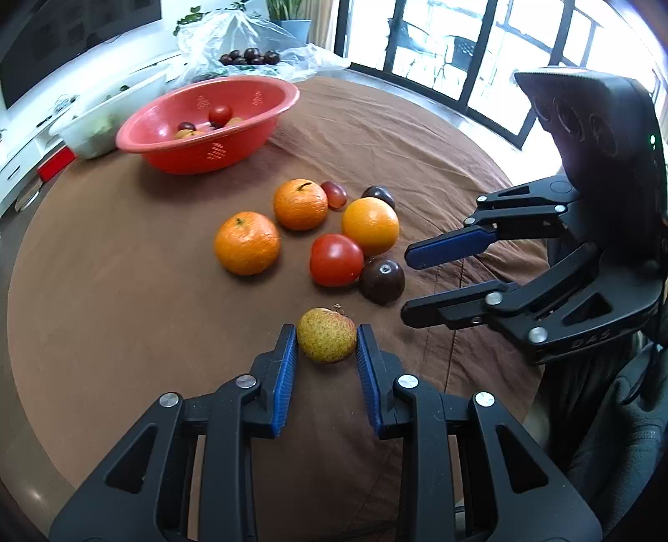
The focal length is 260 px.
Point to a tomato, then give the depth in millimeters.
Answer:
[336,260], 147 millimeters

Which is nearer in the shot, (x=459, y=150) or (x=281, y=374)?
(x=281, y=374)

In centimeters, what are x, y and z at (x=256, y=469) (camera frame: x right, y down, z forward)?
(-3.6, 10.5, 10.0)

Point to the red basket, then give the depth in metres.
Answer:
(208,152), 0.186 metres

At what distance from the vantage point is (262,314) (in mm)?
151

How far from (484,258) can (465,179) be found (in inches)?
4.53

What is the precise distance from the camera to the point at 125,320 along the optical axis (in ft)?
0.445

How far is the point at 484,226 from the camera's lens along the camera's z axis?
136 millimetres

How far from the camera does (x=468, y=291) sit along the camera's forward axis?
0.112 metres

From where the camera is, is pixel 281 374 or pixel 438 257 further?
pixel 438 257

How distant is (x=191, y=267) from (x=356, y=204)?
4.79 inches

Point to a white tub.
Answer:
[87, 133]

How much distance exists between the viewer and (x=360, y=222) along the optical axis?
15.8cm

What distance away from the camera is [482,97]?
1.567m

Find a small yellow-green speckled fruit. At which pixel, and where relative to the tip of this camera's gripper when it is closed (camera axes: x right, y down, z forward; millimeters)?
(326, 335), offset (0, -5, -19)

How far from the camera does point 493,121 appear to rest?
157.4cm

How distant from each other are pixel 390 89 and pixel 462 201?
2233 millimetres

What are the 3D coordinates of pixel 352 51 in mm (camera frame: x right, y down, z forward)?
(276, -2286, 2013)

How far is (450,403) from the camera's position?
0.070m

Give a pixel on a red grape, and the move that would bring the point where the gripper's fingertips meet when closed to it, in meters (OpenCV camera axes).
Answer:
(334,194), offset (0.006, -0.092, 0.066)

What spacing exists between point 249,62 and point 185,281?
1.389 ft

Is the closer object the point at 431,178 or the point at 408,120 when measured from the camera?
the point at 431,178
